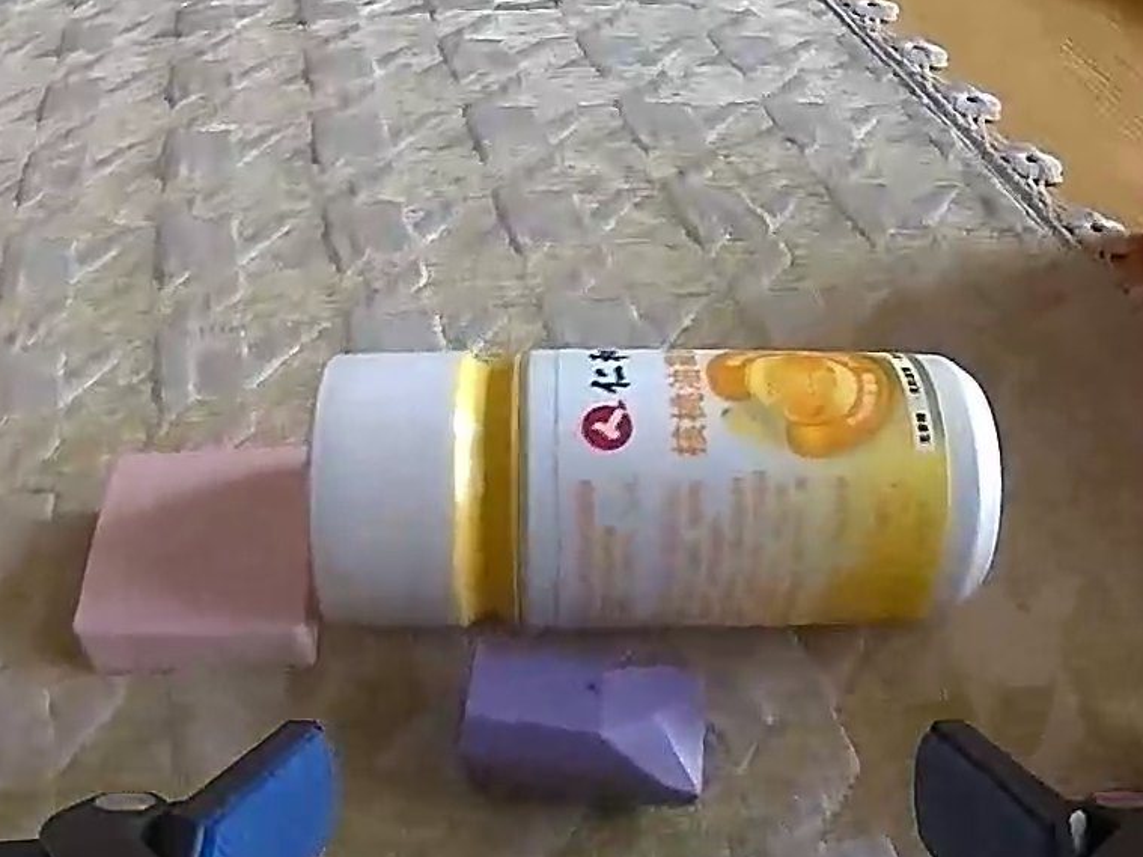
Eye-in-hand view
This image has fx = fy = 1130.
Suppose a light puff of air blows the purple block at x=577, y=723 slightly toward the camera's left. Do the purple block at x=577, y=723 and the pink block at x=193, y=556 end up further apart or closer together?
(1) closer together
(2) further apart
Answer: (1) closer together
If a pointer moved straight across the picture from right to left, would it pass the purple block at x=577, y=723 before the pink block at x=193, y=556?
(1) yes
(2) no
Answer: (1) yes
